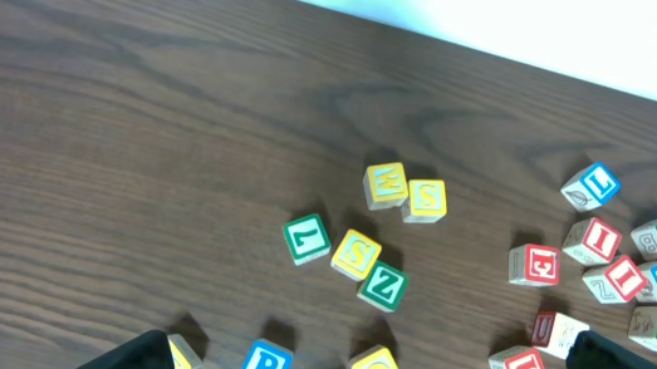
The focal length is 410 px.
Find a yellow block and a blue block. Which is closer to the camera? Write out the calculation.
Yellow block: at (373, 367), depth: about 29.8 cm
Blue block: at (603, 185), depth: about 36.0 cm
Depths: 29.8 < 36.0
Closer: yellow block
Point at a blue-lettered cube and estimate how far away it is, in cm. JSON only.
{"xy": [268, 363], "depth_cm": 28.8}
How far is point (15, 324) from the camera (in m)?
0.300
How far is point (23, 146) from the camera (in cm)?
33.3
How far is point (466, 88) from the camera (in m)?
0.402
